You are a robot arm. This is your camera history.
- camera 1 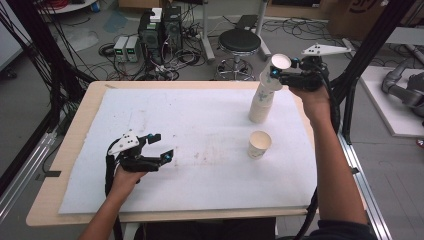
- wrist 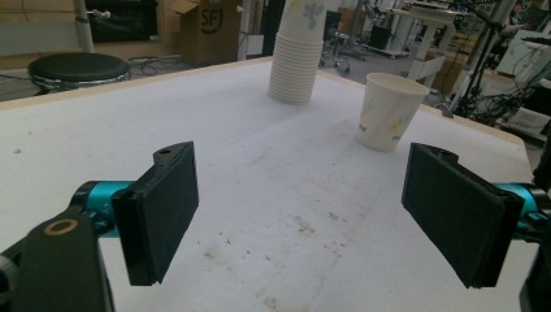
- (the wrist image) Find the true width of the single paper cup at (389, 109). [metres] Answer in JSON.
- {"estimate_m": 0.06}
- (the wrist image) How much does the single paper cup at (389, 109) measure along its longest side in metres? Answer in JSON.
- {"estimate_m": 0.10}
